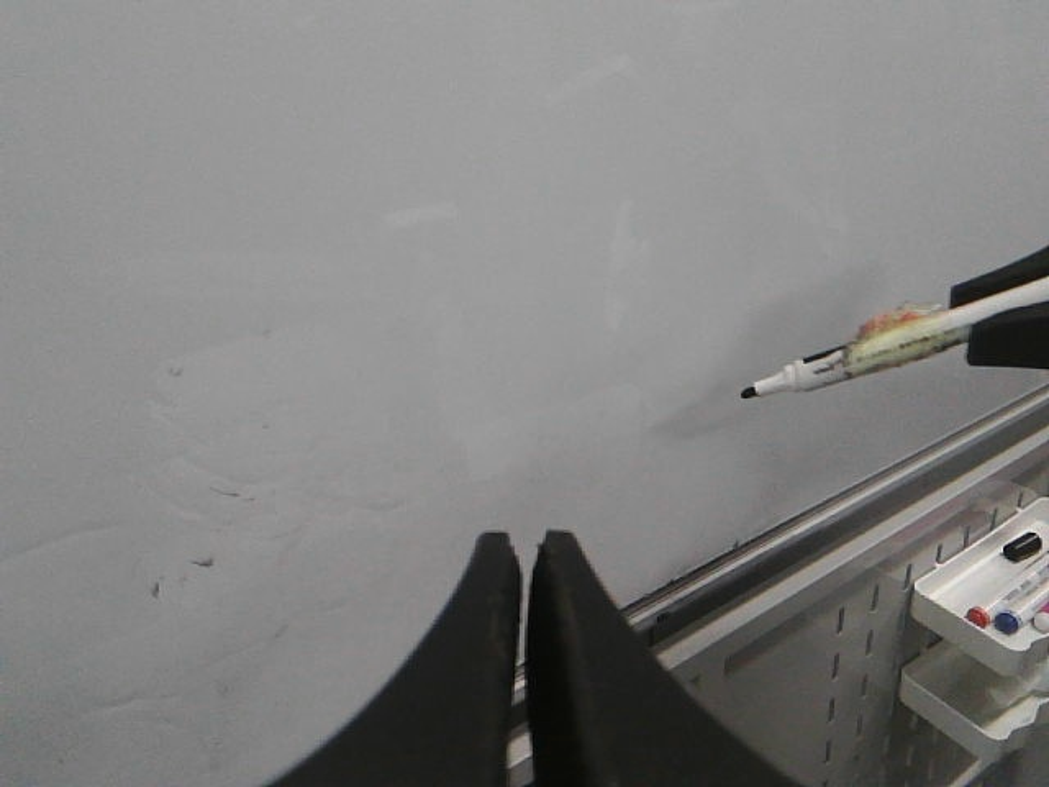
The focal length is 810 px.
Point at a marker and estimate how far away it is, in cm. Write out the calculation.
Location: (915, 332)
Endpoints: (888, 314), (903, 363)
Size in pixels = √((903 - 888)² + (363 - 314)²) = 51 px
True size ≈ 2.2 cm
Distance from the camera = focal length · true size / size in pixels = 810 · 2.2 / 51 = 34.9 cm
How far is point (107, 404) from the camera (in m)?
0.26
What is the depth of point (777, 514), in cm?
48.5
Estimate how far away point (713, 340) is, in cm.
41.2
